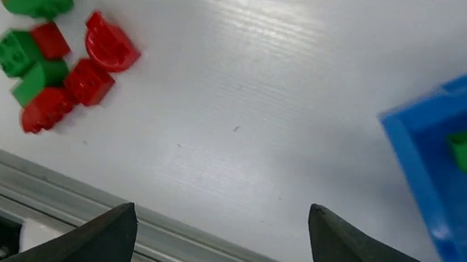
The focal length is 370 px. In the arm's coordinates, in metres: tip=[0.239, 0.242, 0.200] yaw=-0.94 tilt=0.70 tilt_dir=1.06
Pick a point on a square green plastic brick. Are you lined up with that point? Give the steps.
Square green plastic brick: pixel (47, 73)
Going straight down, the gripper lands at: (297, 142)
Error right in the image ≈ -0.219 m
Error up in the image ≈ 0.056 m
Image right, in the arm's axes = (cos(yaw), sin(yaw)) = (cos(-0.94), sin(-0.94)) = (0.590, -0.808)
Image up, in the arm's axes = (-sin(yaw), cos(yaw)) = (0.808, 0.590)
Move = error right × image right + error up × image up = -0.219 × (0.590, -0.808) + 0.056 × (0.808, 0.590) = (-0.084, 0.210) m
New position = tip + move = (0.239, 0.242) + (-0.084, 0.210) = (0.155, 0.452) m
Length of the move = √((-0.084)² + 0.210²) = 0.226 m
Lined up (within 0.02 m)? 0.226 ≥ 0.02, so no
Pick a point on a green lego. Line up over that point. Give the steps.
Green lego: pixel (15, 50)
Going straight down, the gripper lands at: (297, 142)
Error right in the image ≈ -0.239 m
Error up in the image ≈ 0.076 m
Image right, in the arm's axes = (cos(yaw), sin(yaw)) = (cos(-0.94), sin(-0.94)) = (0.590, -0.808)
Image up, in the arm's axes = (-sin(yaw), cos(yaw)) = (0.808, 0.590)
Move = error right × image right + error up × image up = -0.239 × (0.590, -0.808) + 0.076 × (0.808, 0.590) = (-0.080, 0.238) m
New position = tip + move = (0.239, 0.242) + (-0.080, 0.238) = (0.159, 0.480) m
Length of the move = √((-0.080)² + 0.238²) = 0.251 m
Lined up before moving (within 0.02 m)? 0.251 ≥ 0.02, so no
